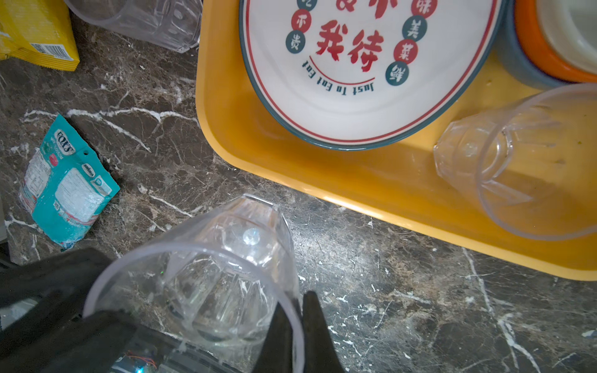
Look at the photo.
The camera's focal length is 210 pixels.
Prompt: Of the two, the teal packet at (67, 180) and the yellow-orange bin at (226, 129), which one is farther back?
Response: the teal packet

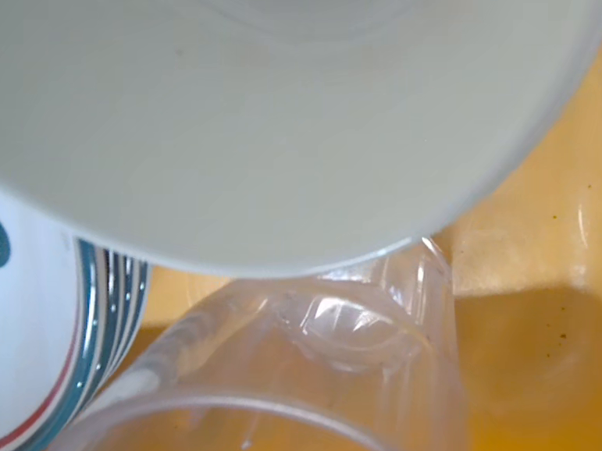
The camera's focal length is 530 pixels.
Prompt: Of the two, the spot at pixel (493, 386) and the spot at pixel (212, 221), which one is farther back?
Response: the spot at pixel (493, 386)

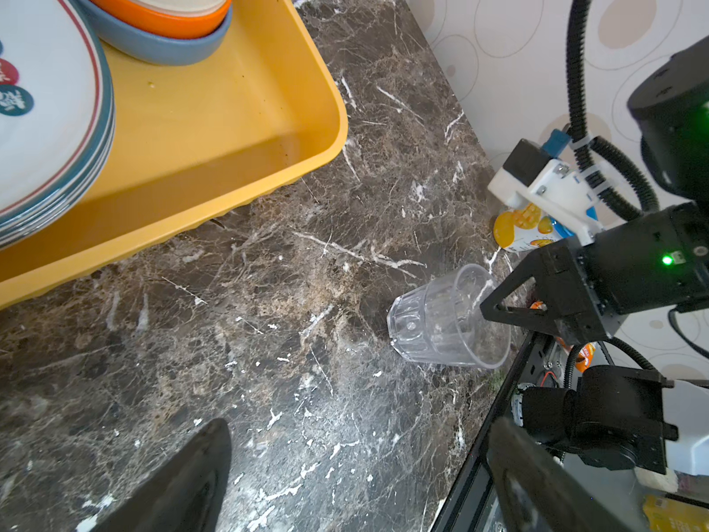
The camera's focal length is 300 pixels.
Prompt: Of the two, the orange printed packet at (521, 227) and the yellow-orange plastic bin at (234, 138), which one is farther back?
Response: the orange printed packet

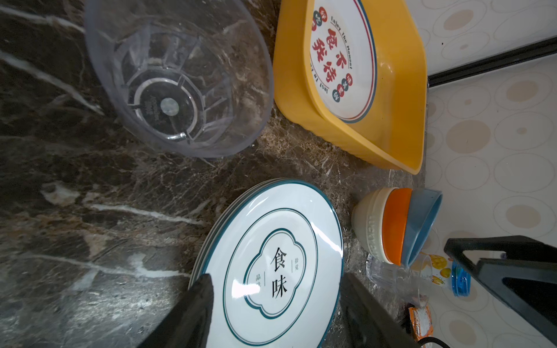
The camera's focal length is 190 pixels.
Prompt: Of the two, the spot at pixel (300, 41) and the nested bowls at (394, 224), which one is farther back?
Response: the nested bowls at (394, 224)

